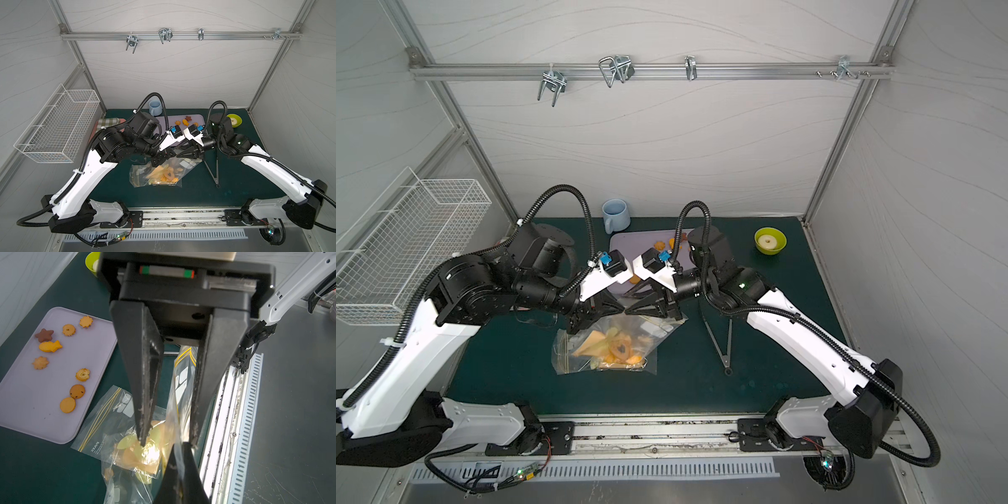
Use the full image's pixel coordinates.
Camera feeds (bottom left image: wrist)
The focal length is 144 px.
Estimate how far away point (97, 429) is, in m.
0.41
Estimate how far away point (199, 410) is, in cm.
8.4
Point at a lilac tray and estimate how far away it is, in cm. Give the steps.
Position in the image: (21, 392)
Opposite edges: (16, 357), (95, 392)
Apparent size = √((95 − 16)² + (392 − 357)²) = 86 px
Real size ≈ 27.7 cm
Distance = focal length × real size / apparent size = 144 × 27.7 / 86 = 46.4 cm
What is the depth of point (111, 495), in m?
0.37
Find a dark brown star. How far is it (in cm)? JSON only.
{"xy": [44, 334], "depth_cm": 47.4}
